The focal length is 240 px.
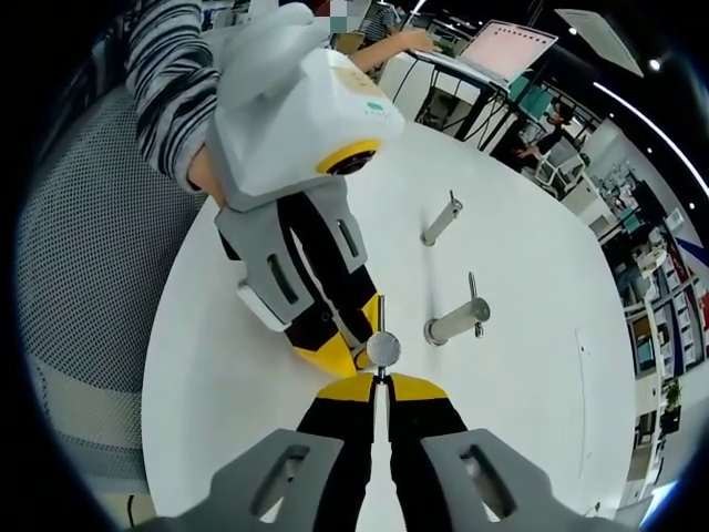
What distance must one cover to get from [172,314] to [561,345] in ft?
1.561

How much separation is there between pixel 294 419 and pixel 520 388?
23.5cm

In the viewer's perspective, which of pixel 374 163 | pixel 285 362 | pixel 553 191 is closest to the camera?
pixel 285 362

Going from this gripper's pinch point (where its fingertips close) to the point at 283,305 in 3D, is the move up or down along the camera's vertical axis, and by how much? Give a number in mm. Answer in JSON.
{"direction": "up", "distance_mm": 45}

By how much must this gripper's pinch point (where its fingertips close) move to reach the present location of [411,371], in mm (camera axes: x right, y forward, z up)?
(31, 56, -22)

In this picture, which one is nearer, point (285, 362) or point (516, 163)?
point (285, 362)

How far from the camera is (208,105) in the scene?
78mm

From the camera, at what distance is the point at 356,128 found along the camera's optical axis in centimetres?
6.6

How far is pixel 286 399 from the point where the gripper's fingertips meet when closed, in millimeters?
73

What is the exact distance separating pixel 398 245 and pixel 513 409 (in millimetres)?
225

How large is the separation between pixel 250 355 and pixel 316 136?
0.153m

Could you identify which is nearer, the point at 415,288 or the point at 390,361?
the point at 390,361

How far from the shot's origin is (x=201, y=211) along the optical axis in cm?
19.1

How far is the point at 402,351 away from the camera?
188 mm

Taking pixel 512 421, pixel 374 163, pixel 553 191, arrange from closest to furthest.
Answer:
pixel 512 421
pixel 374 163
pixel 553 191

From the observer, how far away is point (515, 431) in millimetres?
174

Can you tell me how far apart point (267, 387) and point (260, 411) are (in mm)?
20

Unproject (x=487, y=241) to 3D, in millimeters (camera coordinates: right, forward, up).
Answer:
(167, 300, 42)

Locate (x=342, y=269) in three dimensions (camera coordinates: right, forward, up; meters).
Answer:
(-0.016, 0.144, 0.001)

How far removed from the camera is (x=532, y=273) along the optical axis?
305 millimetres

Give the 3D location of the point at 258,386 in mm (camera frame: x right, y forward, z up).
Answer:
(-80, 141, -83)

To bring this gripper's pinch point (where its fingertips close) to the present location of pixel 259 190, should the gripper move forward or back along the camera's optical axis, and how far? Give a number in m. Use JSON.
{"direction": "back", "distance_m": 0.048}

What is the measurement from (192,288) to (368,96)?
18.9cm

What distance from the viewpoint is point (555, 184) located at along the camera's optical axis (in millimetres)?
2419

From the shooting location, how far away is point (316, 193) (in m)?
0.128

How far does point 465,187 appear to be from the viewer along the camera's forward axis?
1.151ft

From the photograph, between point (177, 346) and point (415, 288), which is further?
point (415, 288)
